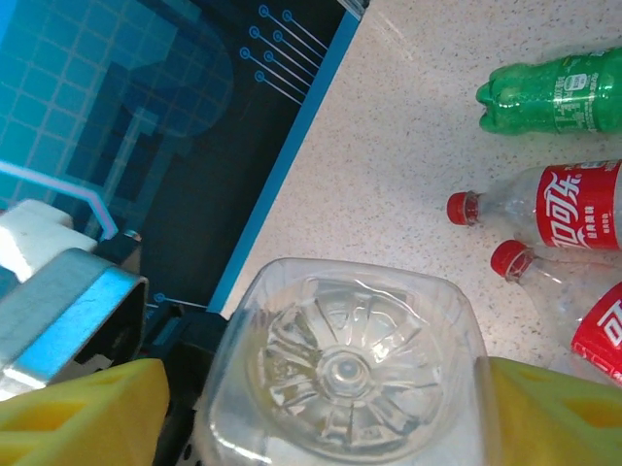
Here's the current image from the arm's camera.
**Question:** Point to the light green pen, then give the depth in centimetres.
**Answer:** I can't answer that: there isn't a light green pen in the photo.

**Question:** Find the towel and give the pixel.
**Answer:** I don't see any towel in this image.

**Question:** green plastic bottle visible? Yes or no?
**Answer:** yes

